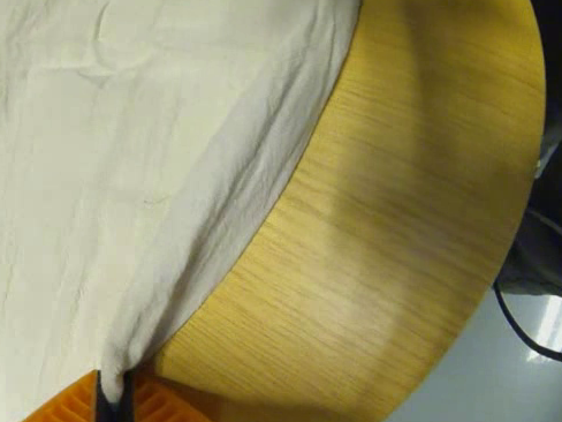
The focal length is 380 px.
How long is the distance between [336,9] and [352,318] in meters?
0.112

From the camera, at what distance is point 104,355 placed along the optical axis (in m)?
0.117

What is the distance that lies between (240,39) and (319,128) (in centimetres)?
4.6

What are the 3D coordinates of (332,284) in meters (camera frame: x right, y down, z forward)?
(0.017, 0.024, 0.110)

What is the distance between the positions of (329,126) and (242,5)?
0.205ft

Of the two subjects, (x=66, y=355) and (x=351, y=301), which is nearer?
(x=351, y=301)

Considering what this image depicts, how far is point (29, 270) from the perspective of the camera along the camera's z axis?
0.464ft

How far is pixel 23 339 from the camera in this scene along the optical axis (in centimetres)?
13.8

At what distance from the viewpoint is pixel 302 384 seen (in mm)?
108

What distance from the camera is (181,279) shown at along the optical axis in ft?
0.383

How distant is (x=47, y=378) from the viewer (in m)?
0.130

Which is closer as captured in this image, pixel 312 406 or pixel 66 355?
pixel 312 406

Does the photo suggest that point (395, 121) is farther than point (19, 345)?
No

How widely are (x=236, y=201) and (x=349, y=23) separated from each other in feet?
0.265

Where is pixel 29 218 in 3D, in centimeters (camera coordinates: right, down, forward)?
(-11.8, 0.3, 14.5)

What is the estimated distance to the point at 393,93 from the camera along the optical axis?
10.9 cm

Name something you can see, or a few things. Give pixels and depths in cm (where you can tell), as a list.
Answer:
- wooden table [393,206]: 10.7 cm
- dark cable [559,356]

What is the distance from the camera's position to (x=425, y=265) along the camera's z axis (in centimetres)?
10.3
